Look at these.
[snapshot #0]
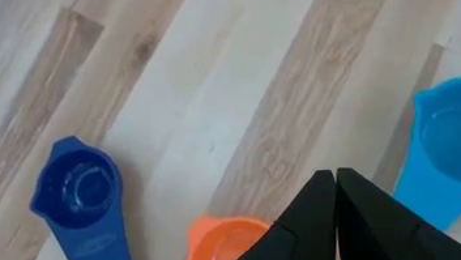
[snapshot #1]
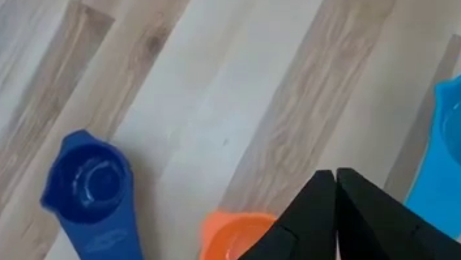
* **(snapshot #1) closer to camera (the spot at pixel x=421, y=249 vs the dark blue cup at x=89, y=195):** spot at pixel x=421, y=249
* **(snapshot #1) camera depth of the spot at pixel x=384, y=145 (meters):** 0.27
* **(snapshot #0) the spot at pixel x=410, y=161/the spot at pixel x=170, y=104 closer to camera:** spot at pixel x=410, y=161
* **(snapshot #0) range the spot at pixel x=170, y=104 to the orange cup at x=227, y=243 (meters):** 0.11
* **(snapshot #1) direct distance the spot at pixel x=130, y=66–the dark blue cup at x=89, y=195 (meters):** 0.09
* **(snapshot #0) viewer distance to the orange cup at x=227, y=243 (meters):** 0.27
